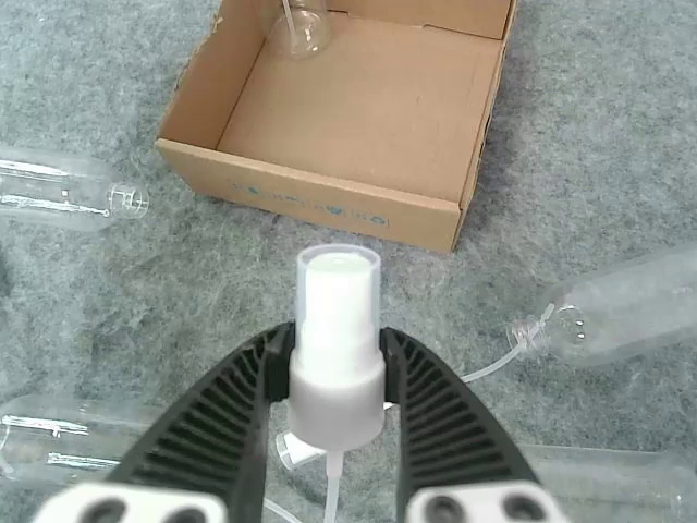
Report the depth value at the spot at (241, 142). 31.0 centimetres from the camera.
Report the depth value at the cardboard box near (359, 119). 30.7 centimetres from the camera.
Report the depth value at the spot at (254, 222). 28.4 centimetres from the camera.
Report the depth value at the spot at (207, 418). 9.6 centimetres from the camera.
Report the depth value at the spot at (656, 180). 26.7 centimetres from the camera.
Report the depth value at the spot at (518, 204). 27.1 centimetres from the camera.
